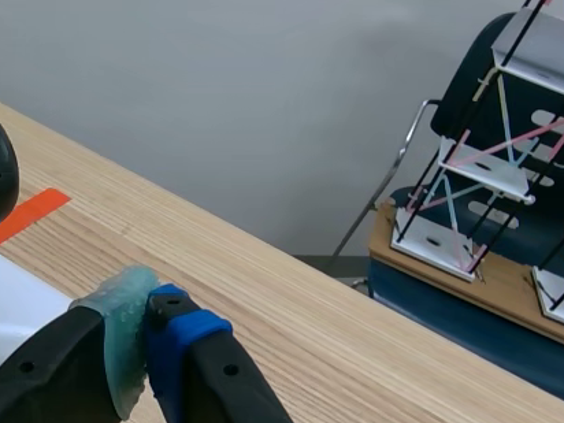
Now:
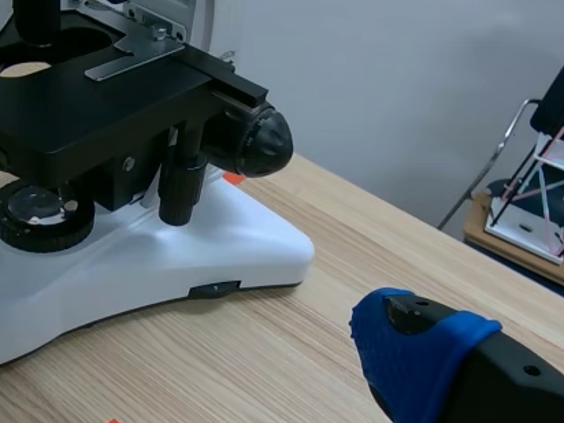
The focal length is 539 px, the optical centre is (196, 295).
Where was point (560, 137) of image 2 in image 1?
[464, 141]
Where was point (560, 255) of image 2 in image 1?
[471, 271]
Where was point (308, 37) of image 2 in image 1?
[188, 33]
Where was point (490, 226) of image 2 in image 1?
[397, 241]
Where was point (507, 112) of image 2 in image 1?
[407, 116]
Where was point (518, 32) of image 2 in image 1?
[411, 26]
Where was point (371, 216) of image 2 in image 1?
[232, 264]
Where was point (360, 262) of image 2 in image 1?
hidden
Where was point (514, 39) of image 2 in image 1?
[407, 34]
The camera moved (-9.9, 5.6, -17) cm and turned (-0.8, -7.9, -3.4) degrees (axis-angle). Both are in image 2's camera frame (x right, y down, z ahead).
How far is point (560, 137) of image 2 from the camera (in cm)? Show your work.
In image 1: (464, 141)
Lens distortion: too large to triangulate
Estimated depth ~ 93.4 cm
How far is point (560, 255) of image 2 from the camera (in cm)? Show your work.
In image 1: (471, 271)
Lens distortion: too large to triangulate
Estimated depth ~ 97.7 cm
